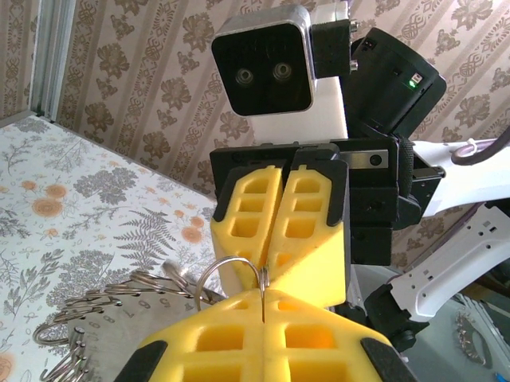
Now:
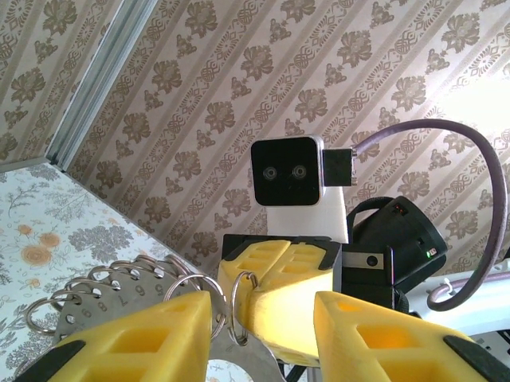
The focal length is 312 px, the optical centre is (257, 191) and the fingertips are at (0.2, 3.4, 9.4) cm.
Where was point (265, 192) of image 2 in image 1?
[244, 101]
